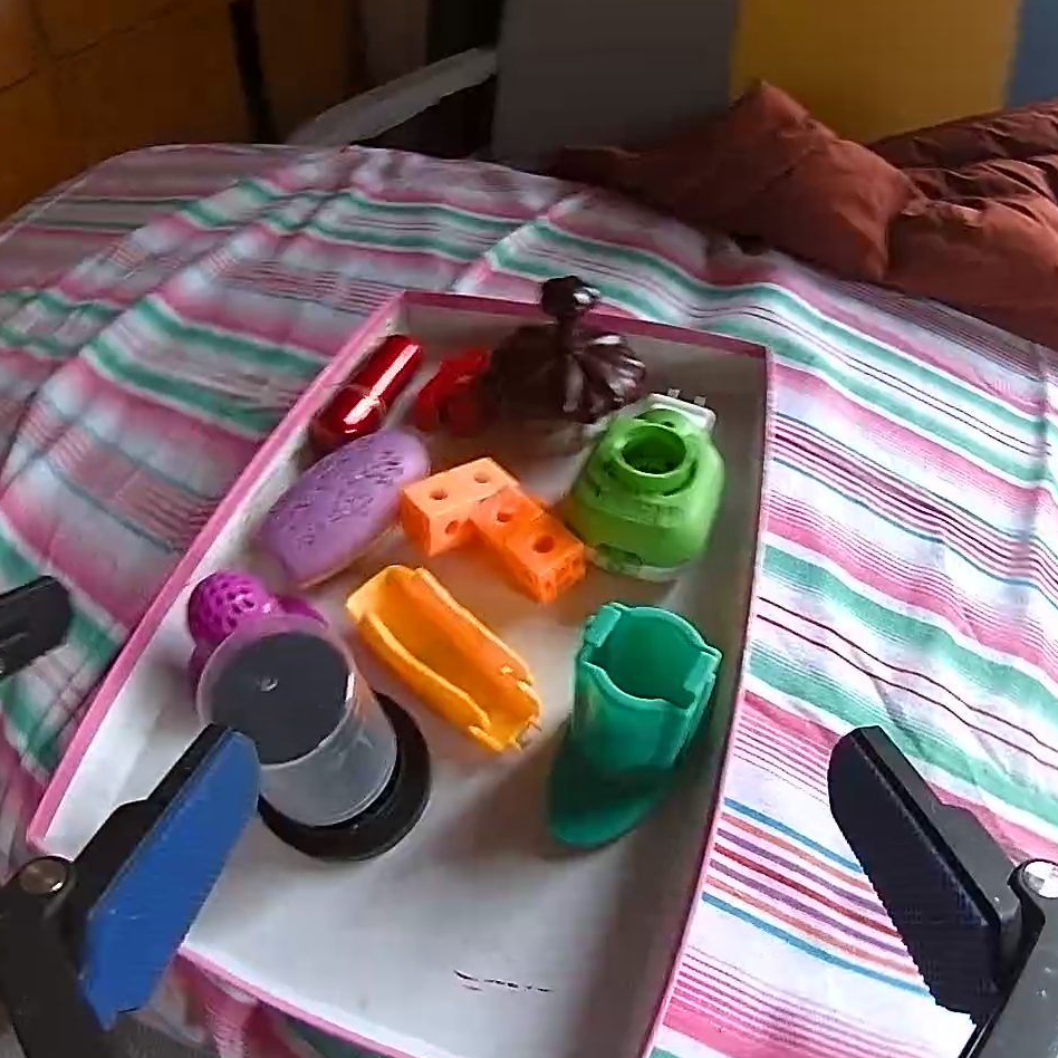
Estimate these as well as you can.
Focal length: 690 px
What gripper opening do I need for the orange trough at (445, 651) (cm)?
3.2cm
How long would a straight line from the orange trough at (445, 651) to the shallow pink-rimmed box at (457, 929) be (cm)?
8.5cm
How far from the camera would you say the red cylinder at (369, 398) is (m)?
0.283m
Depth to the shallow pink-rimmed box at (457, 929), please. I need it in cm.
16.9cm
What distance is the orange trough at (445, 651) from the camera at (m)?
0.208m
